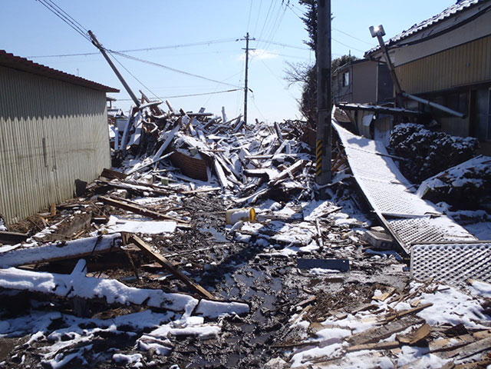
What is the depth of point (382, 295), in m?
4.879
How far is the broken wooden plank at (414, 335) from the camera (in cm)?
348.4
